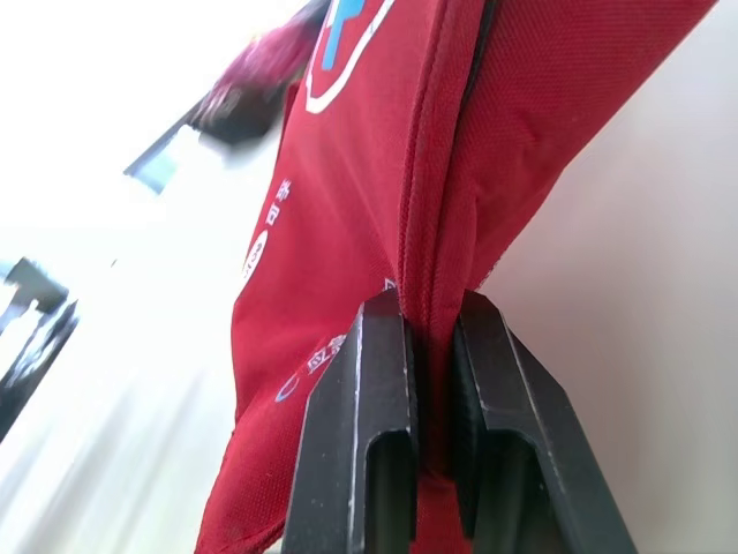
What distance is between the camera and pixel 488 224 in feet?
0.249

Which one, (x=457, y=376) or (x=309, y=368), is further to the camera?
(x=309, y=368)

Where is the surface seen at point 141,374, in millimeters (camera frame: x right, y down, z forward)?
(-205, 86, 397)

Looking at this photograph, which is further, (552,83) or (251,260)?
(251,260)

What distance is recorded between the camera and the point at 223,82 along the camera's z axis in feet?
1.840

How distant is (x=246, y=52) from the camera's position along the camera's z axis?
1.855 feet

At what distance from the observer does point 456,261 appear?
0.069 m

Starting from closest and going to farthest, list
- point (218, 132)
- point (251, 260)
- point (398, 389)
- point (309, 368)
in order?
point (398, 389) < point (309, 368) < point (251, 260) < point (218, 132)

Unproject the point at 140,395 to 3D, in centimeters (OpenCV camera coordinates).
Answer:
(-19.3, 9.8, 37.2)

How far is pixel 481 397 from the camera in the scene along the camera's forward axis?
2.39 inches

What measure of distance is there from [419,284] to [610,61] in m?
0.045

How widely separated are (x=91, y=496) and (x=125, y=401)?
81 millimetres

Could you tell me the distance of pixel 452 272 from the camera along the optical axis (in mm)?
69

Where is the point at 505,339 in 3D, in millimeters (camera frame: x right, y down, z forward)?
(20, 9, 68)

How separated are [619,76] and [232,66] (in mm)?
590

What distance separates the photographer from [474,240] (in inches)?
2.77

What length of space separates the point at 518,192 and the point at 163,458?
11.75 inches

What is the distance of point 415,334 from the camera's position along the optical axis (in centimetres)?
7.2

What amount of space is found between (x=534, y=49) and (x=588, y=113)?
1.4cm

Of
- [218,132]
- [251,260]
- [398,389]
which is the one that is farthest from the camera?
[218,132]

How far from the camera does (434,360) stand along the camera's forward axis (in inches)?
2.81

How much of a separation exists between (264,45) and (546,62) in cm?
56.2

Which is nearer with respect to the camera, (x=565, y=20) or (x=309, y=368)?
(x=565, y=20)
